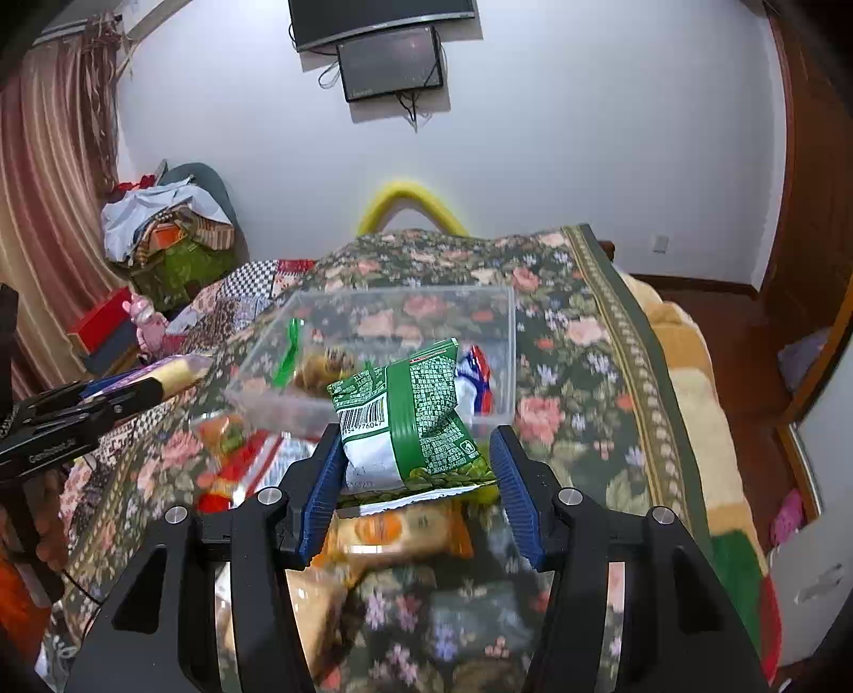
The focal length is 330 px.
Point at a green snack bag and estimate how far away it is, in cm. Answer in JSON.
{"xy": [404, 436], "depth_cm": 9.9}
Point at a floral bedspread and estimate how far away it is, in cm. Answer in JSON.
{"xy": [445, 621], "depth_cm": 15.9}
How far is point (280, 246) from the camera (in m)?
1.553
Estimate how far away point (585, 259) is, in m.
0.494
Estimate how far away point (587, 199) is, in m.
1.209
